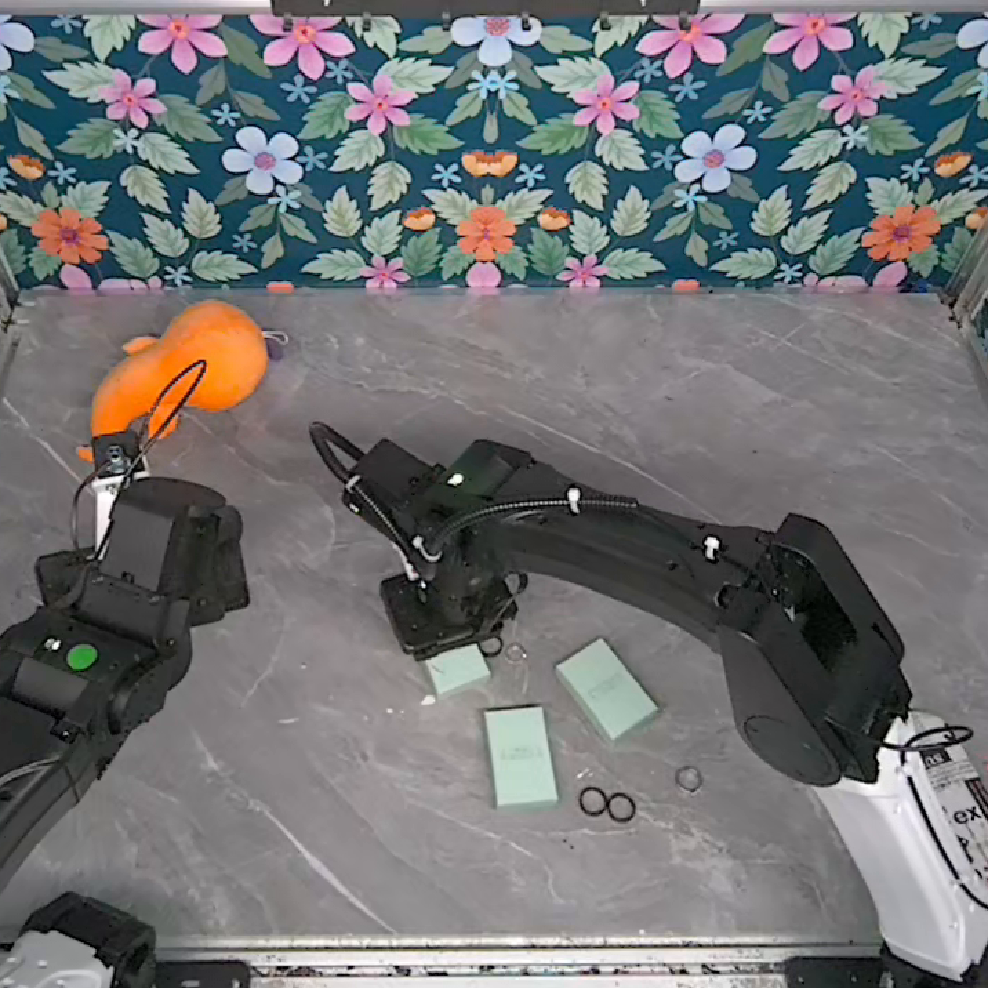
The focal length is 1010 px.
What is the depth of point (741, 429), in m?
1.11
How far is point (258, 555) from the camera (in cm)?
100.6
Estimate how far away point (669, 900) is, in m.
0.81
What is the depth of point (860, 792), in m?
0.57
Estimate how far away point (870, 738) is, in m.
0.59
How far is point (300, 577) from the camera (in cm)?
99.2
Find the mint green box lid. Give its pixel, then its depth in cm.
(520, 761), 85.6 cm
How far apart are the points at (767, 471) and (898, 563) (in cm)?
15.6
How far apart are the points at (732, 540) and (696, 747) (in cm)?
38.9
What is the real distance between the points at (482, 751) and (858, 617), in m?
0.41
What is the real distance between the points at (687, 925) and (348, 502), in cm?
42.9
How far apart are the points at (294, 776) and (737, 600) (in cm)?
48.7
